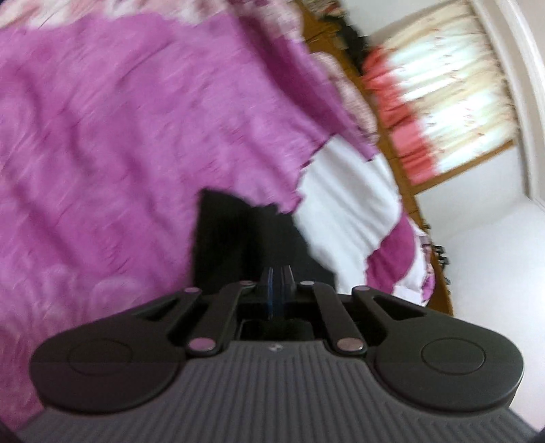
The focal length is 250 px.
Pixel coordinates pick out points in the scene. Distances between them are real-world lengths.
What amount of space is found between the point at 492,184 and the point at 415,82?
5.336ft

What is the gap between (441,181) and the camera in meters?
2.491

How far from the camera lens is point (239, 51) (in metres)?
0.475

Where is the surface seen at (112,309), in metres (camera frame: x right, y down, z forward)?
(-0.105, 0.063, 0.127)

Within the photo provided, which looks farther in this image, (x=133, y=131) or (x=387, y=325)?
(x=133, y=131)

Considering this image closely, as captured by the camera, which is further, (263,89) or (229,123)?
(263,89)

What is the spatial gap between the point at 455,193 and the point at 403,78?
1.470 metres

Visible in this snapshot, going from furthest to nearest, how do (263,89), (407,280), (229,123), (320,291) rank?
(407,280) → (263,89) → (229,123) → (320,291)

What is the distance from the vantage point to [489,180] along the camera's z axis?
2.284m

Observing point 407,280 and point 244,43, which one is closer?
point 244,43

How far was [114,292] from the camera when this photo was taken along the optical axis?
0.135 meters

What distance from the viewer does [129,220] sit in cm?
16.6

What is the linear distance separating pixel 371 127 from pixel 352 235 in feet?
1.165

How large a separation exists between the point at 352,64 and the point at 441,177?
162.8cm

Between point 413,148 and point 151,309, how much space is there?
2.791 m

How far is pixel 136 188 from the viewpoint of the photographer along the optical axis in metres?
0.179

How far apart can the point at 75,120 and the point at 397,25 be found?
2838 millimetres

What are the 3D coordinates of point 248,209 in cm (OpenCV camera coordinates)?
(-3.3, -0.1, 29.5)

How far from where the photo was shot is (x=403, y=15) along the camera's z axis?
179.5cm

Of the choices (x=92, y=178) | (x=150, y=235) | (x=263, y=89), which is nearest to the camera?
(x=92, y=178)

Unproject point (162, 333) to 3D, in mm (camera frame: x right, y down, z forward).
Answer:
(-33, 35, 61)

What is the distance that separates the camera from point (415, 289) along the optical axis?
2.570 ft

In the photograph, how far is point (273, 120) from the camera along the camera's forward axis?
1.596 ft
